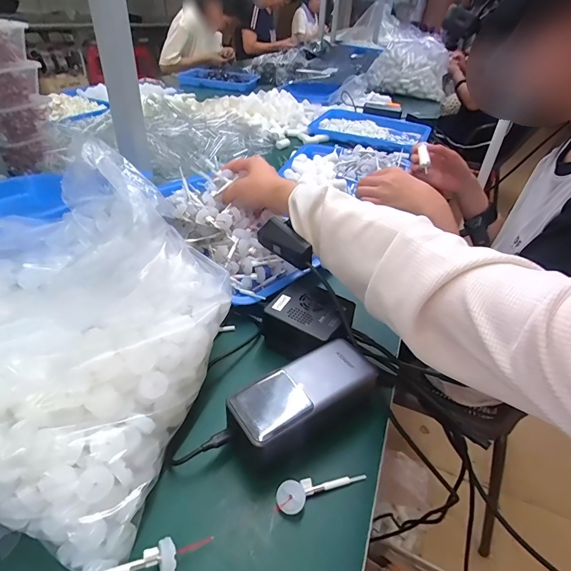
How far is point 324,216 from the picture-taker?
37.3 centimetres

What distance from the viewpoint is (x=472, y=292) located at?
9.31 inches

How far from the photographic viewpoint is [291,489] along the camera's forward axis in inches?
10.79

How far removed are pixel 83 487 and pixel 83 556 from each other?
0.043m

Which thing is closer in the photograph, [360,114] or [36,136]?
[36,136]

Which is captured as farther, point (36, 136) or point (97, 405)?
point (36, 136)

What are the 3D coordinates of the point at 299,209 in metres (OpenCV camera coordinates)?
(0.015, -0.083, 0.400)

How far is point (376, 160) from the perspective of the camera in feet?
2.649

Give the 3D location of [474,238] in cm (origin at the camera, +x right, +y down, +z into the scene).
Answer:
(40.7, -10.2, 78.5)

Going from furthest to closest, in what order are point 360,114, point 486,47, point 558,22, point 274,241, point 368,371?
point 360,114 > point 486,47 > point 558,22 > point 274,241 > point 368,371

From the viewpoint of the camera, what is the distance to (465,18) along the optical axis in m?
0.489

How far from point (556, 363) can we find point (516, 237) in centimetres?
49.6

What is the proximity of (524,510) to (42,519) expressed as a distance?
3.906ft

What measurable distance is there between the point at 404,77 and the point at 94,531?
6.135 ft

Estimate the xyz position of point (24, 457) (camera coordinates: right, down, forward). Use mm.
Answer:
(-162, 107, 227)

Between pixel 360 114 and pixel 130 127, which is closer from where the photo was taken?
pixel 130 127

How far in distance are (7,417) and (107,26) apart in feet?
1.528

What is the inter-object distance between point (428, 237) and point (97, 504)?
0.293m

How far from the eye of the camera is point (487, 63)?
2.103ft

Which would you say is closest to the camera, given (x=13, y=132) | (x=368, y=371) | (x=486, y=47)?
(x=368, y=371)

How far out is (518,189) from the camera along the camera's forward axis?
2118mm

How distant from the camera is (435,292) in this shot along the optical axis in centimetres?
26.3

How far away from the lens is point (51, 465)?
0.231 meters
